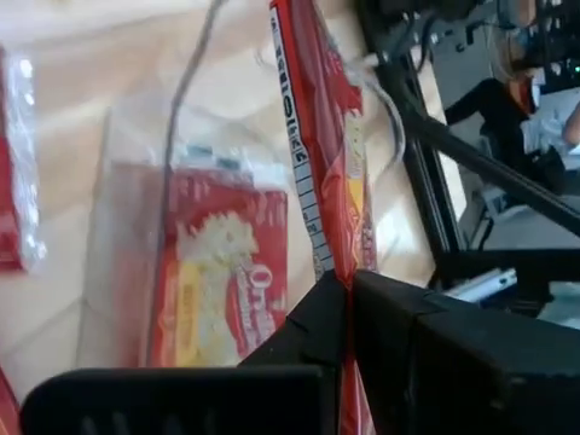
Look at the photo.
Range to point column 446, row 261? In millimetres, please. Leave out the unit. 574
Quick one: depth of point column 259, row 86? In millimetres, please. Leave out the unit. 323
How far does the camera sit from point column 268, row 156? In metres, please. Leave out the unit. 0.326
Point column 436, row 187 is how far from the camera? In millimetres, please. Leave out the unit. 572
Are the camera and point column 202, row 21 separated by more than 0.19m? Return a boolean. True
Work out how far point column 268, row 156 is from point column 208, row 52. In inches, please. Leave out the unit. 3.6
